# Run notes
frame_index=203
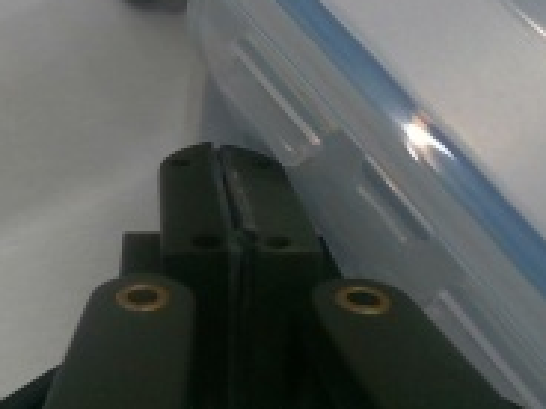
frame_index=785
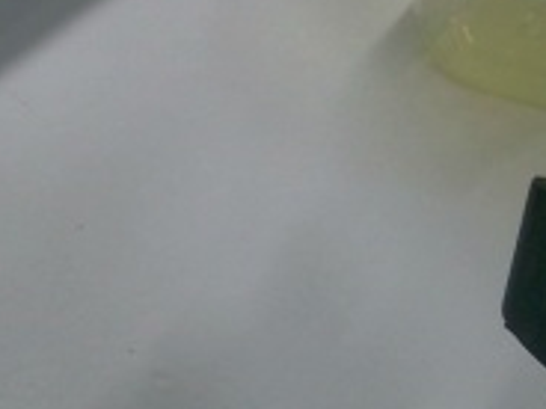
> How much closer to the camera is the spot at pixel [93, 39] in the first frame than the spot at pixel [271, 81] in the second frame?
0.044 metres
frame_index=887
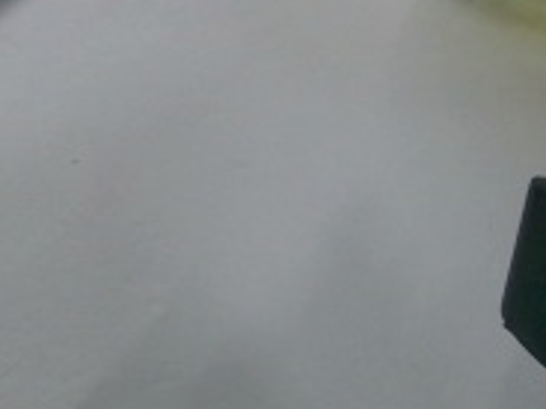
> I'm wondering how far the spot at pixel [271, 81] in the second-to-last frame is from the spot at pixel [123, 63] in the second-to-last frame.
About 0.047 metres
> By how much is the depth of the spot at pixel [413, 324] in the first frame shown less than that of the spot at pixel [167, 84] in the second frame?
0.123 metres
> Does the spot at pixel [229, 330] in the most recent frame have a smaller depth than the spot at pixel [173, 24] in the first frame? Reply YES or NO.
YES
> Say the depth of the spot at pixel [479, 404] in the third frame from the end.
About 0.063 metres
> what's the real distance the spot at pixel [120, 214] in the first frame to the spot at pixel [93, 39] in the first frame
About 0.050 metres
